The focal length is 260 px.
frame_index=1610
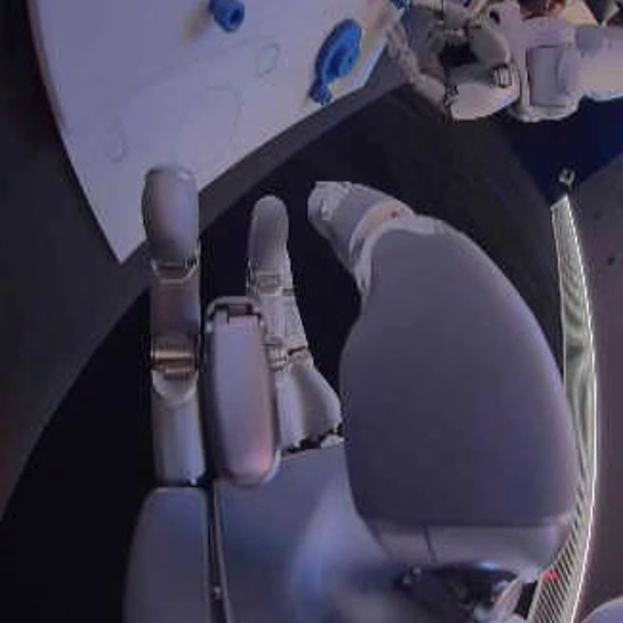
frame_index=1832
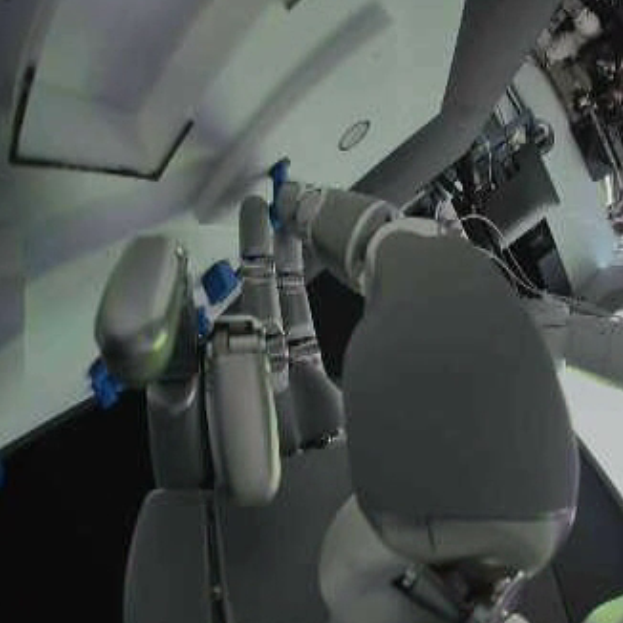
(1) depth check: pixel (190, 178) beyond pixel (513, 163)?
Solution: no
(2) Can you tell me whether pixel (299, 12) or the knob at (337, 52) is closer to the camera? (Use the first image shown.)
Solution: pixel (299, 12)
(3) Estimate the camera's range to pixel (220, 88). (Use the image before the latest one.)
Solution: about 0.138 m
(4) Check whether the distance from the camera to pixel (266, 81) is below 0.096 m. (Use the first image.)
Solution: no
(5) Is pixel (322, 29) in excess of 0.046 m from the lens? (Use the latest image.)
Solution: yes
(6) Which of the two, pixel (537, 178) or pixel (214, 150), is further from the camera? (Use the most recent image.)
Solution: pixel (537, 178)
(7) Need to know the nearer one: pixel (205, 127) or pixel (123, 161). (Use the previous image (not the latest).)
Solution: pixel (123, 161)
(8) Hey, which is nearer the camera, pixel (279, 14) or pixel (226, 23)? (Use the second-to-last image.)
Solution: pixel (226, 23)
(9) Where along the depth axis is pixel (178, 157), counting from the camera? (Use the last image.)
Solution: about 0.080 m
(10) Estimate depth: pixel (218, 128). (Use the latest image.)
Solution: about 0.081 m
